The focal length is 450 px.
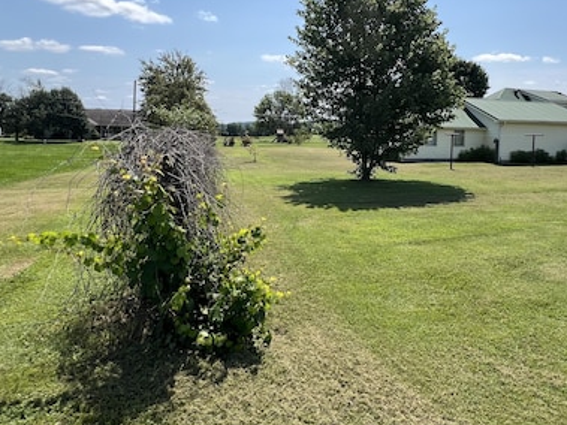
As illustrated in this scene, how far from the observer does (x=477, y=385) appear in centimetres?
319

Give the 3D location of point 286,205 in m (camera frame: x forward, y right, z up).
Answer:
(10.51, 0.12, 0.19)

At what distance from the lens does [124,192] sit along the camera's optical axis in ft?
12.0

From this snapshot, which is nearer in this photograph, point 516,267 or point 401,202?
point 516,267

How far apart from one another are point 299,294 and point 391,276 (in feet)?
3.96

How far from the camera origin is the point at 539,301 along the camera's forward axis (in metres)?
4.58

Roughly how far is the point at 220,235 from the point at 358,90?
1150cm

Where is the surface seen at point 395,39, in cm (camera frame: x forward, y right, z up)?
(1341, 352, 544)

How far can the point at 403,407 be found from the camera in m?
3.01

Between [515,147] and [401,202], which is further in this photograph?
[515,147]

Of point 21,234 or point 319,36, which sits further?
point 319,36

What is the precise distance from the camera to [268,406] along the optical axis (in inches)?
123

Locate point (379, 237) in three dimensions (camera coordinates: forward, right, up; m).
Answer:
(7.50, 1.62, -0.40)

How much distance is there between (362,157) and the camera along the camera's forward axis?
597 inches

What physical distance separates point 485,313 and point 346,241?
313 cm

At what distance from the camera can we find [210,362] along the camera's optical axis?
11.9ft

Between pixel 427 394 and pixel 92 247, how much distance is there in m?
2.51

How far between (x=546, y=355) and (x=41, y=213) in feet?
29.3

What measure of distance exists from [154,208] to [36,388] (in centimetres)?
136

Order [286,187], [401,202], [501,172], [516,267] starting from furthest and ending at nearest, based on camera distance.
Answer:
[501,172] → [286,187] → [401,202] → [516,267]

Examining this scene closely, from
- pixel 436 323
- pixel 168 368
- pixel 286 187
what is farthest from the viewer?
pixel 286 187

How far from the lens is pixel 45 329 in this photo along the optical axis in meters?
4.33

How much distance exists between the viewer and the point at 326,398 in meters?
3.18
